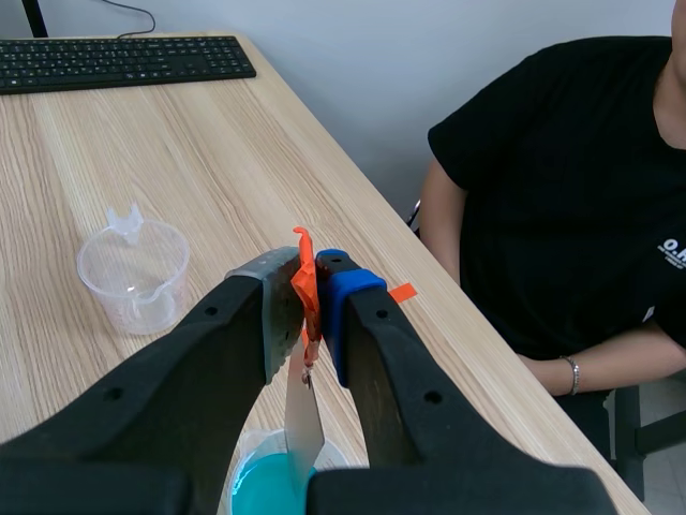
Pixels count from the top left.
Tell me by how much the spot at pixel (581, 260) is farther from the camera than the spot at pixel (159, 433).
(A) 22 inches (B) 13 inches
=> (A)
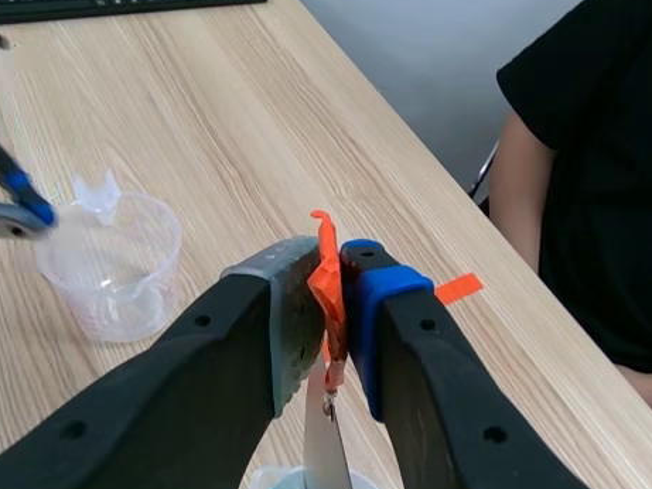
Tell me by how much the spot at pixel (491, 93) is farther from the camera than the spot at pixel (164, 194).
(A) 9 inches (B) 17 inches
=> (B)
